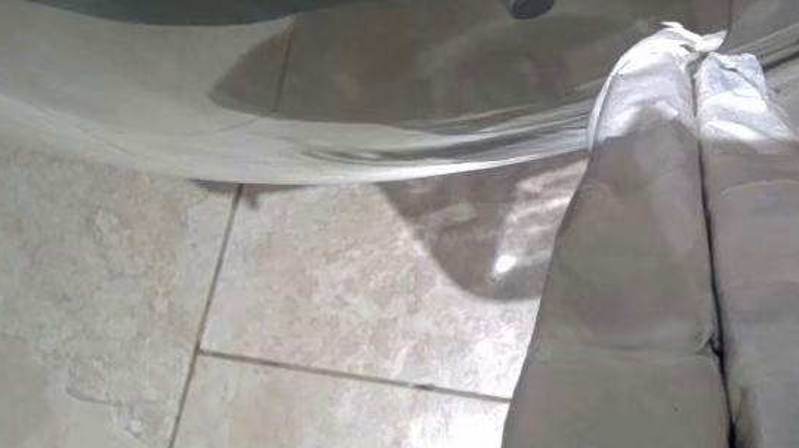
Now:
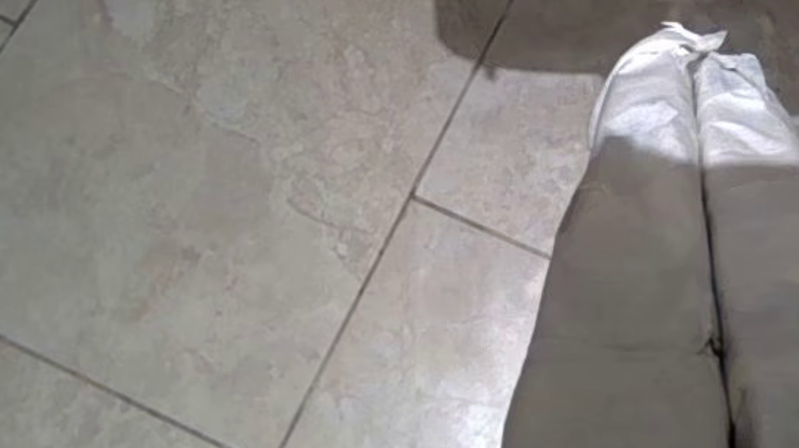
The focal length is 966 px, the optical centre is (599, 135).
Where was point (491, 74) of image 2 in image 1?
[253, 203]
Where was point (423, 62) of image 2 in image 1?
[181, 208]
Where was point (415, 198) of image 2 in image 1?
[201, 353]
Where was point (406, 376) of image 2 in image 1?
out of view
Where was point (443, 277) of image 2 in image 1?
[247, 427]
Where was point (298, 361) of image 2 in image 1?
out of view
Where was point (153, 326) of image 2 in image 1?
out of view
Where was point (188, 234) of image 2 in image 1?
out of view
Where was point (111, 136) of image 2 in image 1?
out of view
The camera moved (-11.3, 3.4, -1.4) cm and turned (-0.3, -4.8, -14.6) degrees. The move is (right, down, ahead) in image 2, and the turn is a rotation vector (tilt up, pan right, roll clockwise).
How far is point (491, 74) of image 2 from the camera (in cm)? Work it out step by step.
In image 1: (253, 203)
Lens distortion: small
With the camera's turn undone = (253, 203) rotated by (0.3, 4.8, 14.6) degrees = (336, 119)
Disparity in x = 336 - 491 = -155 px
Pixels from centre = 336 - 599 = -263 px
Depth = (focal length * move right - pixels from centre * move ahead) / disparity = (966 * (-11.3) - (-263) * (-1.4)) / (-155) = (-10915.8 - 368.2) / (-155) = -11284 / (-155) = 72.8 cm
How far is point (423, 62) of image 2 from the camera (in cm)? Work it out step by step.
In image 1: (181, 208)
Lens distortion: small
With the camera's turn undone = (181, 208) rotated by (0.3, 4.8, 14.6) degrees = (269, 107)
Disparity in x = 269 - 423 = -154 px
Pixels from centre = 269 - 599 = -330 px
Depth = (focal length * move right - pixels from centre * move ahead) / disparity = (966 * (-11.3) - (-330) * (-1.4)) / (-154) = (-10915.8 - 462) / (-154) = -11377.8 / (-154) = 73.9 cm
